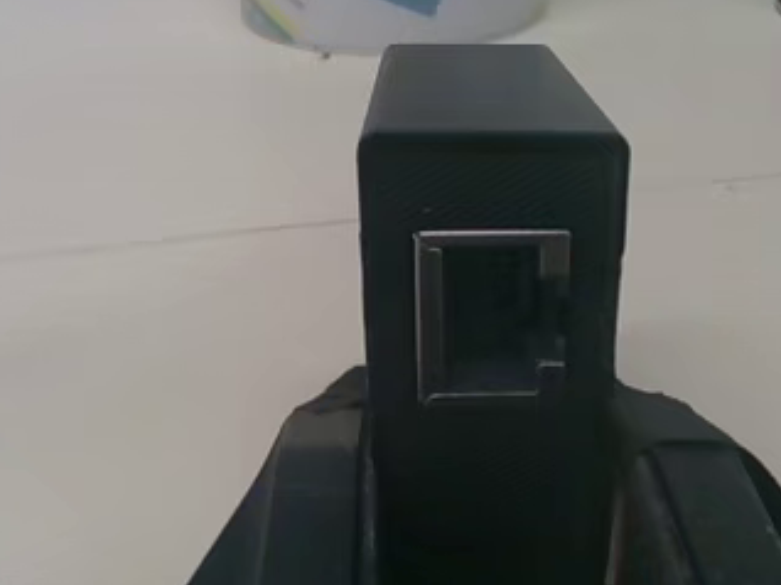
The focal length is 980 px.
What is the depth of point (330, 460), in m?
0.077
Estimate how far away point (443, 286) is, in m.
0.078
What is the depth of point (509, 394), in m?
0.080
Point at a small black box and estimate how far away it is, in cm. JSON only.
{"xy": [492, 165], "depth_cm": 7.6}
